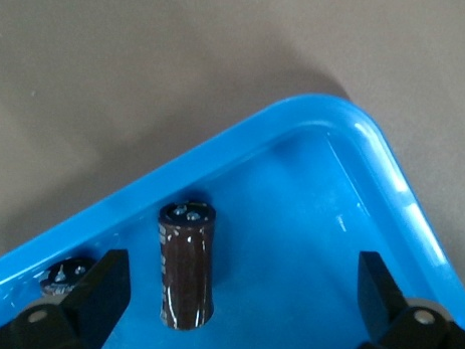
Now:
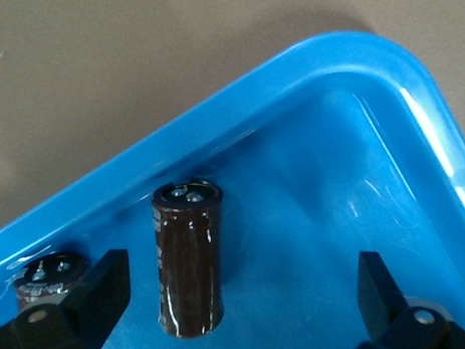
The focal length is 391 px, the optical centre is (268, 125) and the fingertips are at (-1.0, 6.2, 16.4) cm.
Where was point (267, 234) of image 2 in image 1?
[252, 246]
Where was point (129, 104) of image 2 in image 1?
[139, 138]
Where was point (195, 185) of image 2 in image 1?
[193, 205]
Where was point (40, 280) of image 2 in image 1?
[62, 281]
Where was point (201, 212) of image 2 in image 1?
[198, 229]
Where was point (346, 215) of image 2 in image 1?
[317, 232]
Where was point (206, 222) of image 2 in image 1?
[202, 237]
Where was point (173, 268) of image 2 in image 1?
[174, 273]
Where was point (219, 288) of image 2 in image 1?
[210, 289]
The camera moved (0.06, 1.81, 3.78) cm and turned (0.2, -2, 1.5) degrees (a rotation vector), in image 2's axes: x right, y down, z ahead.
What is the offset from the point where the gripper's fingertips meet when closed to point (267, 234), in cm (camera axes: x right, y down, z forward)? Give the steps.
In image 1: (252, 246)
Lens distortion: small
With the camera's turn undone = (252, 246) rotated by (-0.2, 2, -1.5) degrees = (269, 248)
Shift in y = 248 − 234 = 14 px
Pixels from centre = 248 − 125 = 123 px
Depth = (focal length × move down − pixels from centre × move ahead) / shift = (391 × 1.81 − 123 × 3.78) / 14 = (707.71 − 464.94) / 14 = 242.77 / 14 = 17.3 cm
Right of the camera = (x − centre x) × depth / focal length = (267 − 268) × 17.3 / 391 = 0.0 cm
Down from the camera = (y − centre y) × depth / focal length = (234 − 125) × 17.3 / 391 = 4.8 cm
From the fingertips = (right, down, depth) − fingertips = (0.0, 4.8, 17.3) − (-1.0, 6.2, 16.4) = (1.0, -1.4, 0.9) cm
Between the fingers? maybe
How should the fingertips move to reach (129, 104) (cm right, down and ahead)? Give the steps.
In image 1: (139, 138)
Lens distortion: small
With the camera's turn undone = (139, 138) rotated by (-0.2, 2, -1.5) degrees = (154, 142)
Shift in y = 142 − 104 = 38 px
Pixels from centre = 142 − 125 = 17 px
Depth = (focal length × move down − pixels from centre × move ahead) / shift = (391 × 1.81 − 17 × 3.78) / 38 = (707.71 − 64.26) / 38 = 643.45 / 38 = 16.9 cm
Right of the camera = (x − centre x) × depth / focal length = (129 − 268) × 16.9 / 391 = -6.0 cm
Down from the camera = (y − centre y) × depth / focal length = (104 − 125) × 16.9 / 391 = -0.9 cm
From the fingertips = (right, down, depth) − fingertips = (-6.0, -0.9, 16.9) − (-1.0, 6.2, 16.4) = (-5.0, -7.1, 0.5) cm
Between the fingers? no
